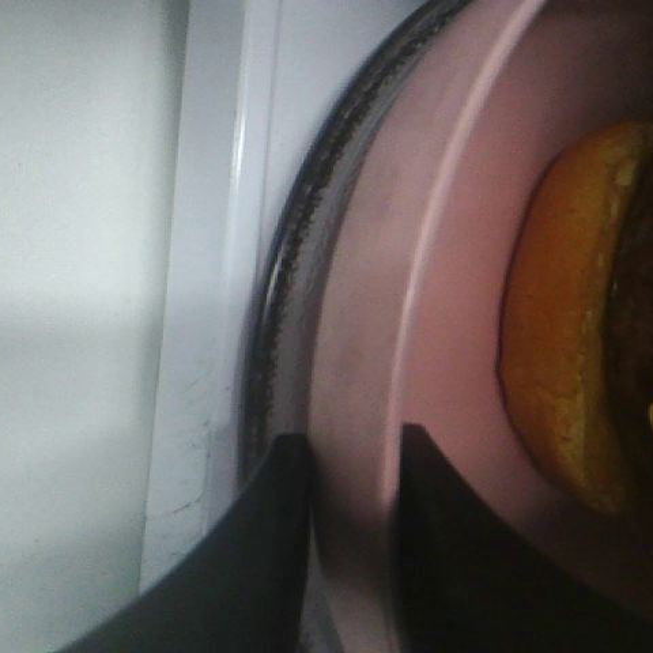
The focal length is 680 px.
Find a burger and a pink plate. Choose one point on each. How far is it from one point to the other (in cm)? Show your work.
Burger: pixel (634, 363), depth ≈ 15.6 cm
Pink plate: pixel (520, 78), depth ≈ 15.7 cm
Offset across the image ≈ 7.0 cm
Depth offset = 15.7 - 15.6 = 0.1 cm
Straight-line distance = √(offset across the image² + depth offset²) = √(7.0² + 0.1²) = 7.0 cm
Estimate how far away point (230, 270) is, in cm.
13.1
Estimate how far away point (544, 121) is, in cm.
16.7
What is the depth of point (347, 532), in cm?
9.8
